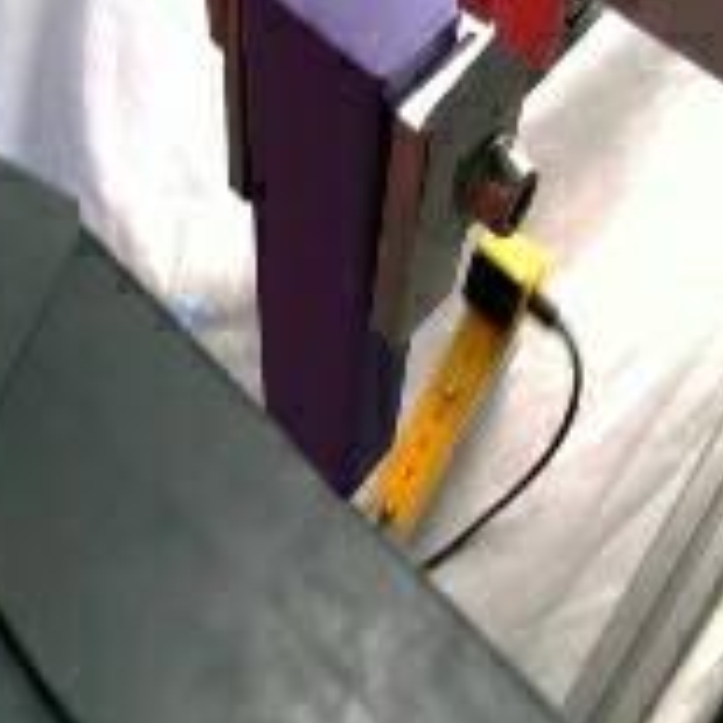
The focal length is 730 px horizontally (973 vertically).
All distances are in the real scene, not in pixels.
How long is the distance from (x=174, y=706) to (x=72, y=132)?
0.46 meters

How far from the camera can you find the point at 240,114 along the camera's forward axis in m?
0.14

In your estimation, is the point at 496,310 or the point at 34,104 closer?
the point at 496,310

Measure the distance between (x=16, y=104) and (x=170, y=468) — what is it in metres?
0.41

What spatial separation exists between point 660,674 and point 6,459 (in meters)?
0.44

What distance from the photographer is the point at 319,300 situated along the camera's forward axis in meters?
0.14

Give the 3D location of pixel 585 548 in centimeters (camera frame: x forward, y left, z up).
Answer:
(54.6, -16.1, -10.2)

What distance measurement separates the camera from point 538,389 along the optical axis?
22.33 inches

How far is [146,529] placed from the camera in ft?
1.51

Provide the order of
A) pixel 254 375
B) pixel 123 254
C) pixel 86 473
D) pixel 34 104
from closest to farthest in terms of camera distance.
pixel 86 473, pixel 254 375, pixel 123 254, pixel 34 104

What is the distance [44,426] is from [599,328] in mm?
401

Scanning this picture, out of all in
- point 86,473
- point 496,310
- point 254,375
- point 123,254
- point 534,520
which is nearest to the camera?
point 86,473

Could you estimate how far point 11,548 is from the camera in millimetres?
438

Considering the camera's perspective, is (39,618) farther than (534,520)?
No

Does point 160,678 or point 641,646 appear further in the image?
point 641,646

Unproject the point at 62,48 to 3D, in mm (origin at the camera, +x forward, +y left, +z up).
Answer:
(704, 298, 235)

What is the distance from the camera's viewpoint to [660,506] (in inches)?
21.06

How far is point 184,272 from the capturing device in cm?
63.1

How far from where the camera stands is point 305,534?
0.48m

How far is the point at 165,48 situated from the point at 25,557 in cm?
39.6

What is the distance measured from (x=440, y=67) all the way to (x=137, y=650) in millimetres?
377

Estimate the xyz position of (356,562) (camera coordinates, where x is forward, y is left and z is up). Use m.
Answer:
(0.477, 0.004, -0.098)

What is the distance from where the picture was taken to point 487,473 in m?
0.57
